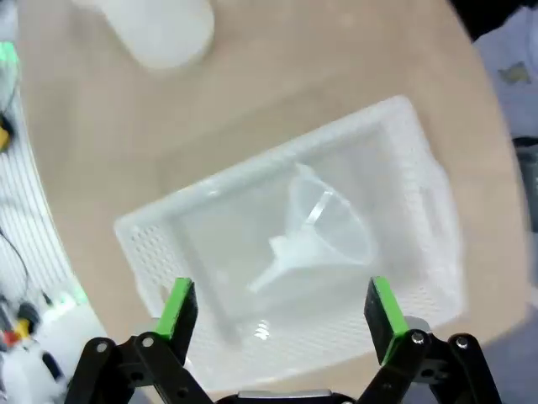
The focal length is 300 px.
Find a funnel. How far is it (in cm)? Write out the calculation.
Location: (325, 235)
Endpoints: (286, 231), (367, 264)
Apparent span = √((367 - 286)² + (264 - 231)²) = 87 px
True span ≈ 9.9 cm
Depth = focal length × true span / apparent span = 300 × 9.9 / 87 = 34.1 cm
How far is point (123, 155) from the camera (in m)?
0.341
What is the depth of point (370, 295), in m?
0.129
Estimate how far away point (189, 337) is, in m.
0.116
